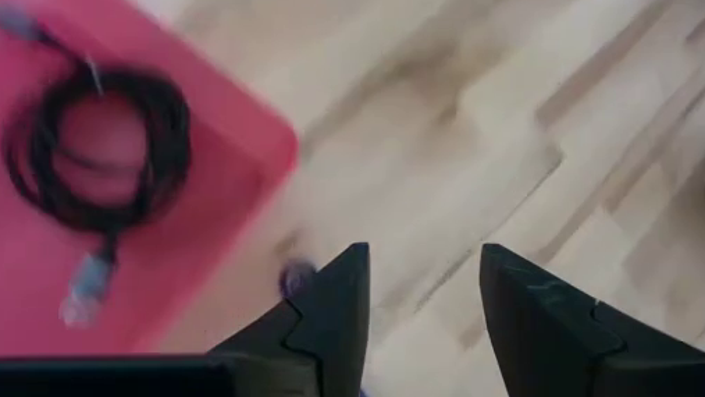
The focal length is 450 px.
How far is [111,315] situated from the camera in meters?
0.247

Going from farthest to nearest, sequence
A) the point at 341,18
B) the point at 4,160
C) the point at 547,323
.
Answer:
1. the point at 341,18
2. the point at 4,160
3. the point at 547,323

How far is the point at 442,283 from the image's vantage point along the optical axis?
292 millimetres

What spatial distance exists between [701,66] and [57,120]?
0.501 metres

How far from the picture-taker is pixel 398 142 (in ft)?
0.986

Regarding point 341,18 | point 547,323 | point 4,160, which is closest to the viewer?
point 547,323

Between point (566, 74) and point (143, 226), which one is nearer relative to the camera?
point (143, 226)

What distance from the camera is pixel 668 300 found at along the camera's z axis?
332 mm

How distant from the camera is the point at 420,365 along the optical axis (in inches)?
11.04

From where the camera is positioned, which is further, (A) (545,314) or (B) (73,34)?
(B) (73,34)

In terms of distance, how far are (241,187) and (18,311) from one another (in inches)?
4.88

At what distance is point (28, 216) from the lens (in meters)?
0.245

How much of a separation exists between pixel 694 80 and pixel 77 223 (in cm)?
48.4

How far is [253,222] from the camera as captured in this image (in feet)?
0.890

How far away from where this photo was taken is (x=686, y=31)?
0.386 m

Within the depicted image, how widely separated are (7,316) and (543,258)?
1.036 ft

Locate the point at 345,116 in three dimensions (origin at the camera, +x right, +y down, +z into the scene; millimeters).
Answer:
(-4, -54, 295)

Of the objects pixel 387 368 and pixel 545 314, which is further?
pixel 387 368

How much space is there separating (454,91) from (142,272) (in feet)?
0.750

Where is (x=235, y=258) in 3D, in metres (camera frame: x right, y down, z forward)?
(-0.067, 0.034, 0.266)

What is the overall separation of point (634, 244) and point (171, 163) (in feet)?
1.087

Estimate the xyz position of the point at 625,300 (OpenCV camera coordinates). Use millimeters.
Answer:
(203, 76, 322)

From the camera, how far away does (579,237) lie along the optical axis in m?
0.322
